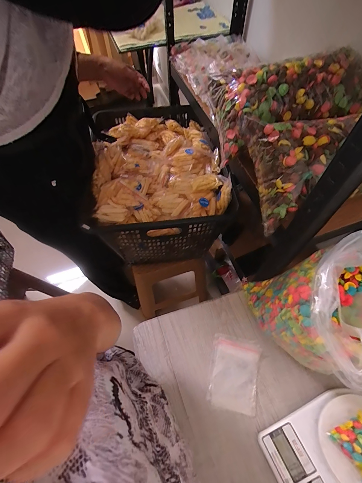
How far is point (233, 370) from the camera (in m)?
0.45
